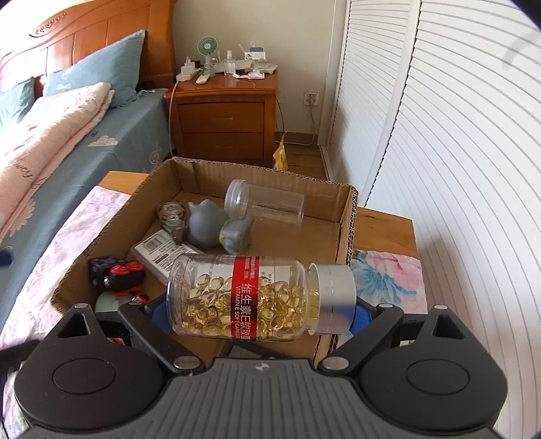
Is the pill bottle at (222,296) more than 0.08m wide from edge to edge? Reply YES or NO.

NO

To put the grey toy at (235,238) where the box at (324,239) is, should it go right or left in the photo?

right

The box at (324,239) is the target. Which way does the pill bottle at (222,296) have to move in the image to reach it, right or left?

right

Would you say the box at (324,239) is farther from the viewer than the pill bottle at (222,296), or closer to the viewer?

farther

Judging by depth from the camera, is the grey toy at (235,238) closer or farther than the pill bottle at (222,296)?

farther

